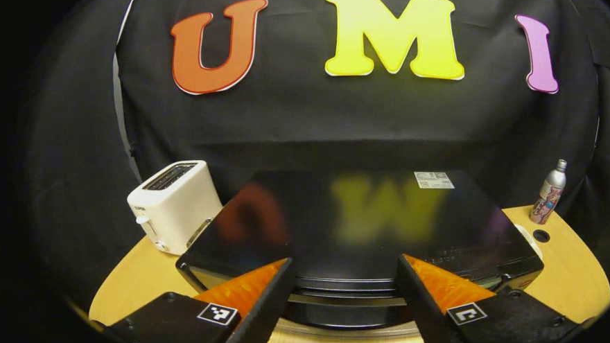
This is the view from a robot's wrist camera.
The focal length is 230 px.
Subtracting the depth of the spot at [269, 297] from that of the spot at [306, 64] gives 34.0 cm.
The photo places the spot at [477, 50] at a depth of 32.7 cm.
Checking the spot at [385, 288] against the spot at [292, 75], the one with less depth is the spot at [385, 288].
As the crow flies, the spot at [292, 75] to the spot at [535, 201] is 87.8 cm.
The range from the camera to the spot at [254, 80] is 47.4 cm.
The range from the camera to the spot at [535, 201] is 43.3 cm.
